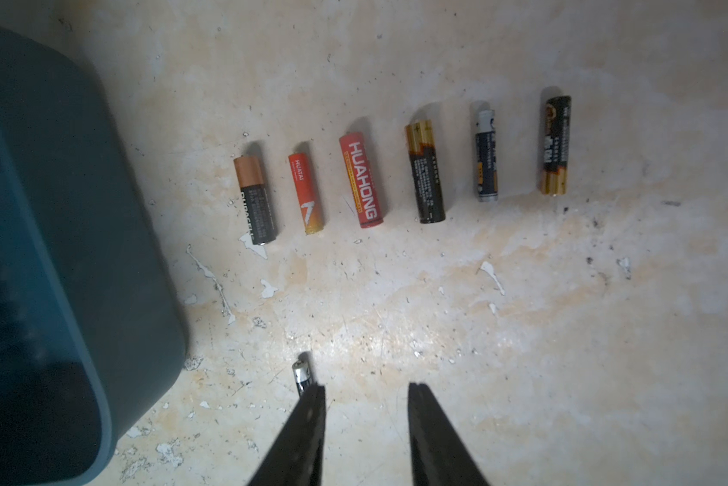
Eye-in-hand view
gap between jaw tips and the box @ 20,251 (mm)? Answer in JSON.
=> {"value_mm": 286}
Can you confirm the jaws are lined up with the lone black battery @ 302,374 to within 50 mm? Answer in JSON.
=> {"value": false}
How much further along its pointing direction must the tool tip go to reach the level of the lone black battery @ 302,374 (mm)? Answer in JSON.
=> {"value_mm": 66}
